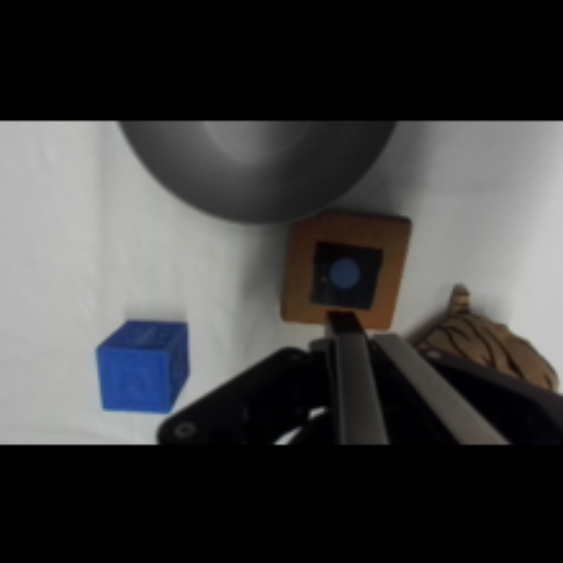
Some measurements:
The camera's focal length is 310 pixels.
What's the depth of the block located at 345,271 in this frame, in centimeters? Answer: 24.0 centimeters
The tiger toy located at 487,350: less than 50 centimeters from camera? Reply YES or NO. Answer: YES
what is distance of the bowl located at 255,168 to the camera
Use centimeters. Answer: 25.2 centimeters
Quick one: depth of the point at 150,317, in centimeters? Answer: 28.9 centimeters
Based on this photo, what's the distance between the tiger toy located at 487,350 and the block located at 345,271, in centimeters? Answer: 12.7 centimeters
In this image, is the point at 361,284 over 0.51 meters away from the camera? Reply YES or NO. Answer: NO
